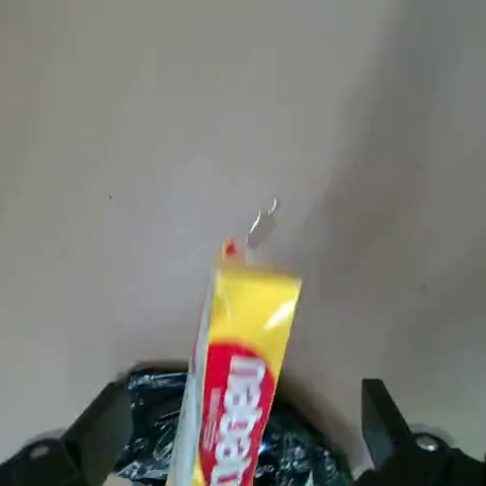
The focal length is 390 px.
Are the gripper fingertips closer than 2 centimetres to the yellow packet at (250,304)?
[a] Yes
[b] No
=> [b]
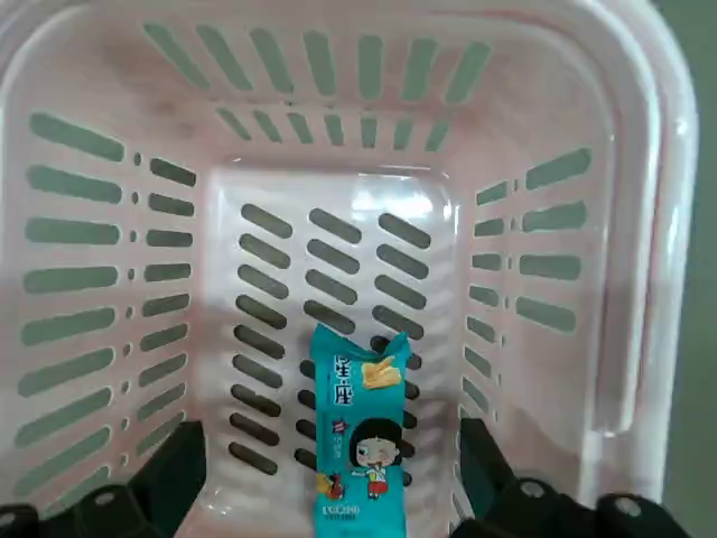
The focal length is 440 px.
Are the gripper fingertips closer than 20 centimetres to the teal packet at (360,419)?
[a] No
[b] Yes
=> [b]
